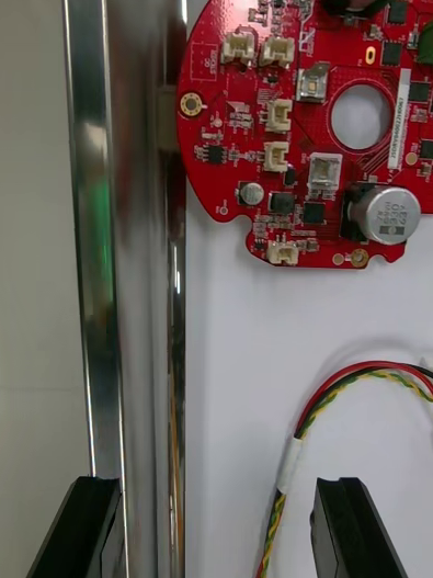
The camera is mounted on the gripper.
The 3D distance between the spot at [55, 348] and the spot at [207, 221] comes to seven centimetres.
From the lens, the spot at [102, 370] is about twelve centimetres away.
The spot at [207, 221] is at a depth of fourteen centimetres.
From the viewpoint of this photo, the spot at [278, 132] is twelve centimetres away.
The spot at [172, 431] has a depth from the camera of fifteen centimetres.
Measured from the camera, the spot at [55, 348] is sixteen centimetres away.
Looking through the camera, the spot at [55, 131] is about fourteen centimetres away.
